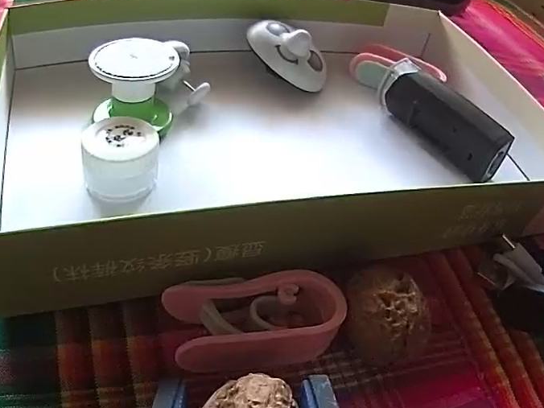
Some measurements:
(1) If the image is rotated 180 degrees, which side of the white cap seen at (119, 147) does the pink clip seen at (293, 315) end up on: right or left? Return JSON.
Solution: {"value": "left"}
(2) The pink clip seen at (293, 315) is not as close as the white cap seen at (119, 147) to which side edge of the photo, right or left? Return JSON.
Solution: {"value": "left"}
